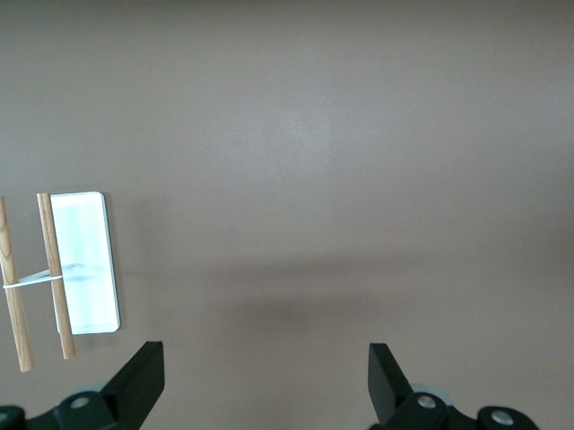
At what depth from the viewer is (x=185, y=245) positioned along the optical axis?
1.900 ft

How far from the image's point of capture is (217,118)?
0.556 metres

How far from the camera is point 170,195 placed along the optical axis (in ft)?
1.874

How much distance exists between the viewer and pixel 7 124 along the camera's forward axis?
56.9 cm

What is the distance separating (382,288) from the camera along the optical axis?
1.886ft

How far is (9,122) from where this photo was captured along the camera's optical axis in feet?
1.865

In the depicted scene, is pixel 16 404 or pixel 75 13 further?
pixel 16 404

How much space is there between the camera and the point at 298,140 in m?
0.555

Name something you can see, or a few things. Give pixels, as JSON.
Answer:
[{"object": "rack", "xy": [64, 273]}]

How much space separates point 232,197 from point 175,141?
0.129 metres

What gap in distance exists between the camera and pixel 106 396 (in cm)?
11.2

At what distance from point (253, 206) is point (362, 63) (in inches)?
11.16

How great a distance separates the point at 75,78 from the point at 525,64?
70.9 cm

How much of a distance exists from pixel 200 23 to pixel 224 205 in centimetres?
28.8

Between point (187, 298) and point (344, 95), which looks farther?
point (187, 298)

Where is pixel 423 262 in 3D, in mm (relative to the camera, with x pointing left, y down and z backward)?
(-219, 72, -568)

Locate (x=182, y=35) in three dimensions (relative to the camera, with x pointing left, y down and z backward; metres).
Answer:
(0.169, -0.290, -0.544)
